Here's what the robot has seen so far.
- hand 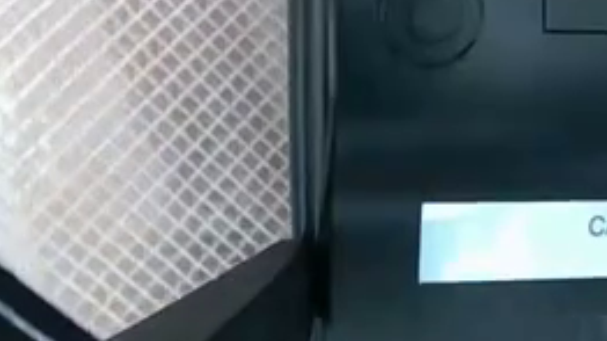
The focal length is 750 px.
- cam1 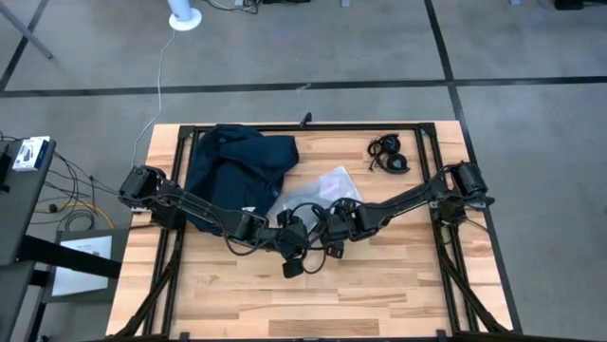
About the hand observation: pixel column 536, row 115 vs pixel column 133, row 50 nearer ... Pixel column 536, row 115.
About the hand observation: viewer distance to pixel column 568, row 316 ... 0.103 m.
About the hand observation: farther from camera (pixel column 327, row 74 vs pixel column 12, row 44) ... Pixel column 12, row 44.
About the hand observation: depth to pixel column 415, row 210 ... 0.101 m.
